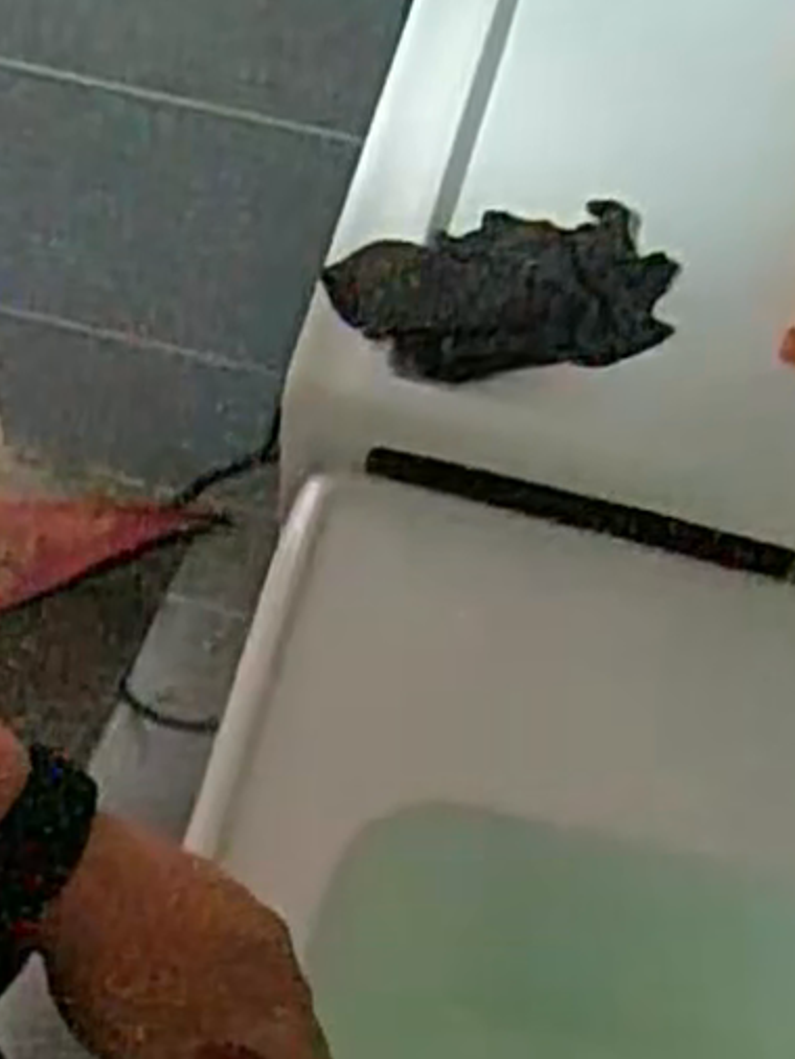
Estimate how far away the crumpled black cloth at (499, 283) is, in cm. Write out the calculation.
Opposite edges: (331, 309), (678, 267)
Physical span ≈ 14.3 cm
Apparent span = √((678 − 331)² + (309 − 267)²) = 350 px
Focal length ≈ 1610 px
Distance = focal length × physical span / apparent span = 1610 × 14.3 / 350 = 65.8 cm
